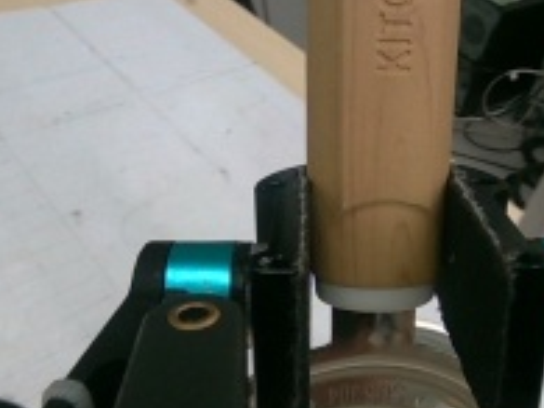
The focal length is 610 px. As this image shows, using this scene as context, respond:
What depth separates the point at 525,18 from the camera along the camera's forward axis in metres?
1.615

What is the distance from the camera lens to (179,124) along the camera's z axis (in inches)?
21.27

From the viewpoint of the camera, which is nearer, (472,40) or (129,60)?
(129,60)

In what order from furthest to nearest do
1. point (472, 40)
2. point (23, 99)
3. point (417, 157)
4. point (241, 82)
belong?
point (472, 40) > point (241, 82) > point (23, 99) > point (417, 157)

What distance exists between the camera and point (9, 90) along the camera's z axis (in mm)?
543

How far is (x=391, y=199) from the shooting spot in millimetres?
79

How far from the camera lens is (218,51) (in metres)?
0.639

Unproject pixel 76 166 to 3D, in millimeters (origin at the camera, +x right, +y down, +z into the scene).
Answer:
(-151, -30, 484)

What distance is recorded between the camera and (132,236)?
0.438 m

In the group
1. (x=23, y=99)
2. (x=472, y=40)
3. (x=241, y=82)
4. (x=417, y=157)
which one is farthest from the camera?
(x=472, y=40)

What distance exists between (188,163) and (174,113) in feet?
0.233

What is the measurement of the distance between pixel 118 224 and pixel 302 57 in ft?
1.096

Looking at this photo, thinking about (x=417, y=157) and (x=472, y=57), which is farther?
(x=472, y=57)

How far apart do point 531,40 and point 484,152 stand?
35.0 cm

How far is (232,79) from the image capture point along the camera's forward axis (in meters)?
0.604

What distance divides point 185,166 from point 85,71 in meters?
0.163

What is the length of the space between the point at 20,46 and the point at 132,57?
105 millimetres

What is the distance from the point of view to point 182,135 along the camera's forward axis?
20.77 inches

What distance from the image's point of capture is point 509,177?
1610 millimetres

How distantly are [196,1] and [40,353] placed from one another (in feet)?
1.670

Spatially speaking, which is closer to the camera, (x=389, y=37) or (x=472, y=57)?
(x=389, y=37)

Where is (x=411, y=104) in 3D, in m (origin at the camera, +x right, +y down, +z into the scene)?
(0.019, -0.013, 0.080)

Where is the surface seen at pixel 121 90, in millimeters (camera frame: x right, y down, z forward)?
(-137, -104, 566)
